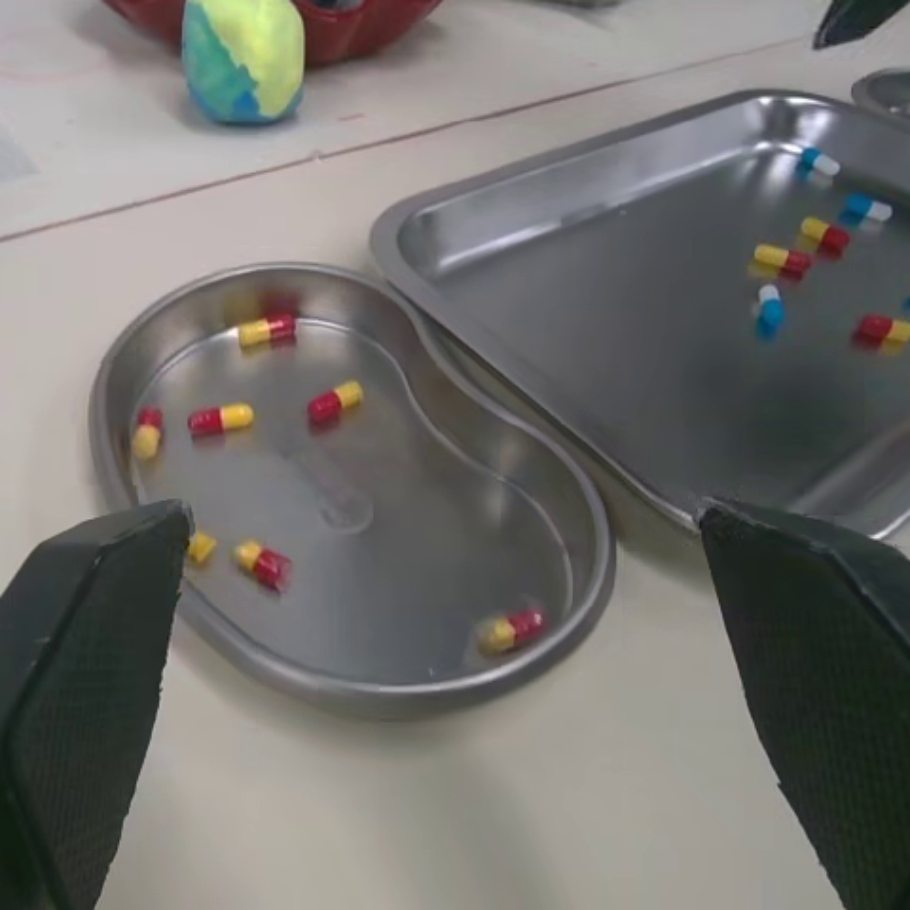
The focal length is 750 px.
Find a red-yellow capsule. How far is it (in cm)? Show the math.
Location: (327, 406)
Edge pixels: (310, 416), (361, 390)
Size in the image = sqrt((361 - 310)^2 + (416 - 390)^2) = 57 px
Actual size ≈ 2.0 cm
Depth = focal length * actual size / size in the image = 750 * 2.0 / 57 = 26.3 cm
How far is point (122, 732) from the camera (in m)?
0.08
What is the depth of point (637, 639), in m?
0.19
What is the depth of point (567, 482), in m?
0.21
